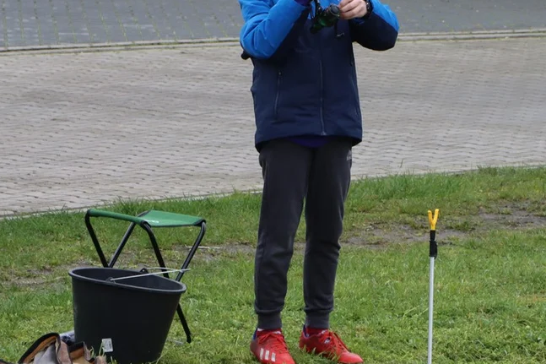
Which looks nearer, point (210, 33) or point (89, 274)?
point (89, 274)

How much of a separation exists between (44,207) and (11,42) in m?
12.0

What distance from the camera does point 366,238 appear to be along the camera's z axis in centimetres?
1586

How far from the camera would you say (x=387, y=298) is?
1280 centimetres

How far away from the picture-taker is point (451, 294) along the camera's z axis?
1285 centimetres

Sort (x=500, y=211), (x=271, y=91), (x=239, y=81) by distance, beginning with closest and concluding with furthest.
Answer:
(x=271, y=91) < (x=500, y=211) < (x=239, y=81)

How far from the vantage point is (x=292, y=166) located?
10.5 m

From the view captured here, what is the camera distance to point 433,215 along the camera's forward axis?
397 inches

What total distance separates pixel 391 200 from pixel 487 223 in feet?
3.28

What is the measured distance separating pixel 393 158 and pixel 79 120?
328 cm

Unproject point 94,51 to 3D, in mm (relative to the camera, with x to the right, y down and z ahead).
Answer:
(-1808, -1329, 28471)

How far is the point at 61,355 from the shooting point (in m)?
9.79

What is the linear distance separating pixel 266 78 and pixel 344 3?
62 cm

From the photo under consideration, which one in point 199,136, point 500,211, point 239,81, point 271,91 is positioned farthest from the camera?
point 239,81

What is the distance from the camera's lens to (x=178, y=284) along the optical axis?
35.1ft

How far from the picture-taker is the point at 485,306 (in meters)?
12.4

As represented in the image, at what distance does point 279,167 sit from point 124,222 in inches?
226

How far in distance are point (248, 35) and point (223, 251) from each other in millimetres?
4968

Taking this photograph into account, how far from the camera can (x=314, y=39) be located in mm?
10429

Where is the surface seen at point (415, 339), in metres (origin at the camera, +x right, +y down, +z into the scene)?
(0.59, 0.65, 11.60)

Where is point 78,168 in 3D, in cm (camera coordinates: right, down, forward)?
(-132, -9, 1915)

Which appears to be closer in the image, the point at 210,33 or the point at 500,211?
the point at 500,211
